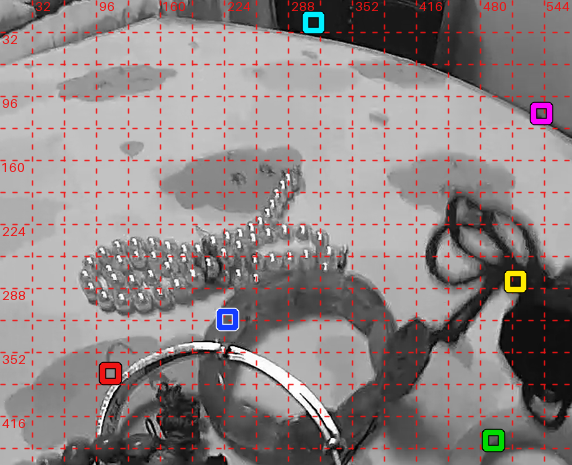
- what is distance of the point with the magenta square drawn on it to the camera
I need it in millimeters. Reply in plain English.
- That's 1646 mm.
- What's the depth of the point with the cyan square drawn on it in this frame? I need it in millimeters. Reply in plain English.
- Approximately 1477 mm.
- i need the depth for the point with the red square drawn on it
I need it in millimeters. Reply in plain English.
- Close to 144 mm.
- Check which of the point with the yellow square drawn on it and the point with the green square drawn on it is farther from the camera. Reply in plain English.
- Looks like the point with the green square drawn on it.
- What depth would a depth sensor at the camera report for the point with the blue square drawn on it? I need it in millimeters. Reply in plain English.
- About 154 mm from the camera.
